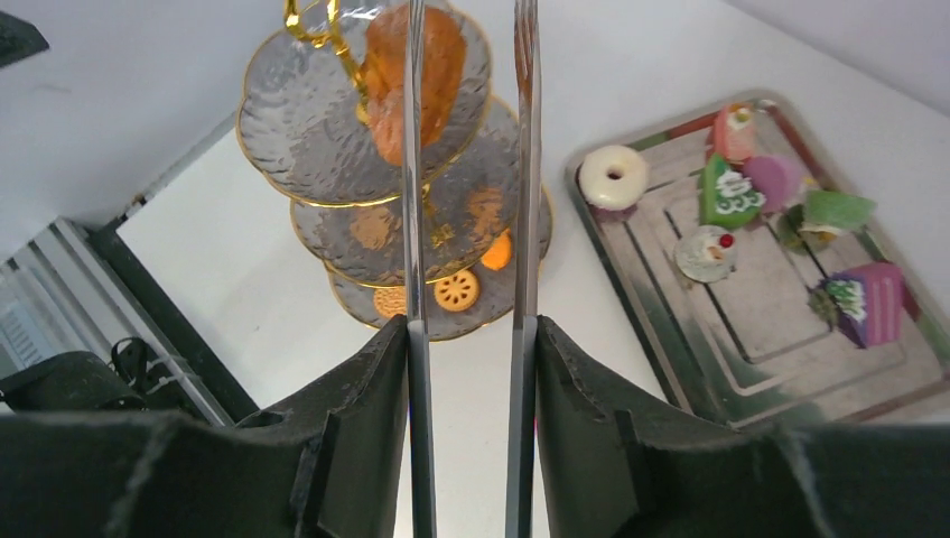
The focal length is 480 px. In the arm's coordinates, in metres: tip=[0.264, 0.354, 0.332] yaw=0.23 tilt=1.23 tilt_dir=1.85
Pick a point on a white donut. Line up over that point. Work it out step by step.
White donut: at (615, 168)
Where the gripper would land: (521, 398)
Gap right in the image: about 0.103 m
Gap up in the image: about 0.224 m
Image right, in the arm's axes = (cos(yaw), sin(yaw)) = (cos(0.23), sin(0.23)) = (0.974, 0.228)
Image up, in the arm's axes = (-sin(yaw), cos(yaw)) = (-0.228, 0.974)
Move = gap right * image right + gap up * image up = 0.103 * (0.974, 0.228) + 0.224 * (-0.228, 0.974) = (0.049, 0.242) m
Goal = tip + move = (0.264, 0.354) + (0.049, 0.242) = (0.313, 0.596) m
Length of the move = sqrt(0.049^2 + 0.242^2) = 0.247 m
Already lined up (within 0.02 m)? 0.247 >= 0.02, so no
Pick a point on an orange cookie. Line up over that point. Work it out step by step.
Orange cookie: at (456, 288)
Where the gripper would land: (521, 398)
Gap right in the image: about -0.062 m
Gap up in the image: about 0.106 m
Image right, in the arm's axes = (cos(yaw), sin(yaw)) = (cos(0.23), sin(0.23)) = (0.974, 0.228)
Image up, in the arm's axes = (-sin(yaw), cos(yaw)) = (-0.228, 0.974)
Move = gap right * image right + gap up * image up = -0.062 * (0.974, 0.228) + 0.106 * (-0.228, 0.974) = (-0.085, 0.089) m
Goal = tip + move = (0.264, 0.354) + (-0.085, 0.089) = (0.179, 0.443) m
Length of the move = sqrt((-0.085)^2 + 0.089^2) = 0.123 m
Already lined up (within 0.02 m)? 0.123 >= 0.02, so no
